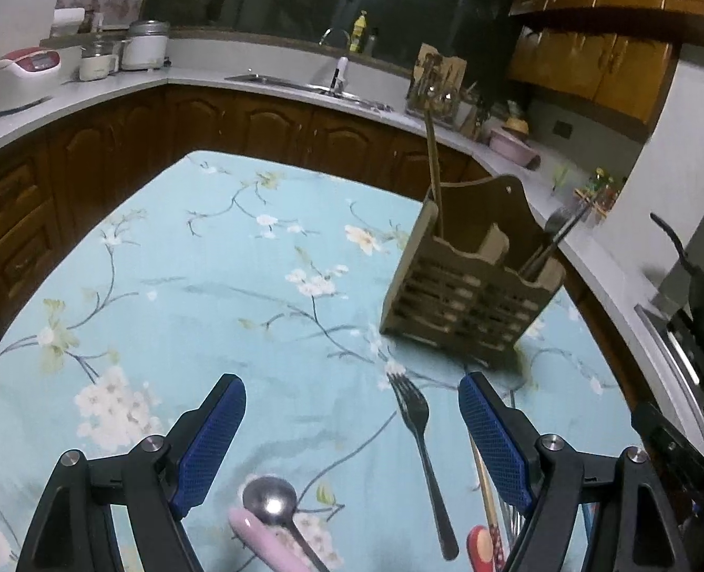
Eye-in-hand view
Input: In this picture, how far from the camera is the surface at <478, 31> in centimeters? No need to be exact. Number only.
Output: 144
Input: The surface at <236, 25> closer than the surface at <211, 281>? Yes or no?
Output: no
Input: Depth of the surface at <219, 295> from the viewer in centimeters? No need to be exact. Number only.
Output: 31
Input: How much larger is the depth of the surface at <177, 63> than that of the surface at <285, 244> in centimeters? No need to be exact. Number only.
Output: 103
Input: Using depth, how far is the surface at <219, 295> from the surface at <285, 244> in centimeters? No need to be exact. Number only.
Output: 13
Input: Find the distance between the surface at <96, 229> and the camera. I need it in centimeters. No need to be exact. Number only.
Output: 32
